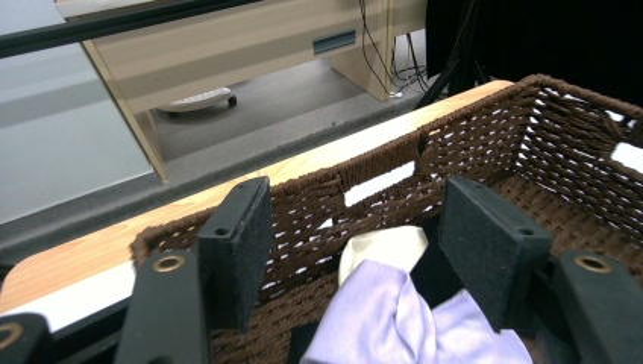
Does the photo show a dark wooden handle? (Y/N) N
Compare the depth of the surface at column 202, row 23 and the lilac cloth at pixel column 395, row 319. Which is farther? the surface at column 202, row 23
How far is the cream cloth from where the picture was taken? 0.299 m
